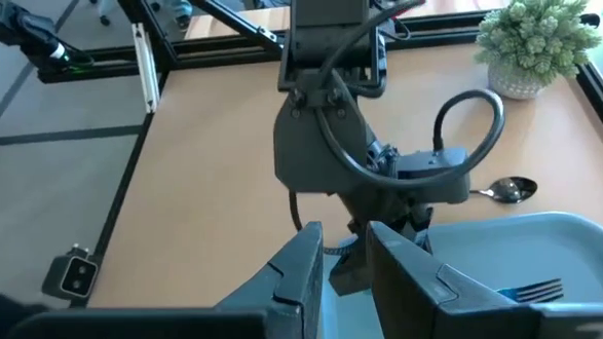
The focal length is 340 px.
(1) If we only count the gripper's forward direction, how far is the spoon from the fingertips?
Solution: 13.0 inches
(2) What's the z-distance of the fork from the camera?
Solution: 15.2 inches
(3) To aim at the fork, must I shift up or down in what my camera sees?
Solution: down
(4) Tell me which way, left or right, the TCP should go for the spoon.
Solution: right
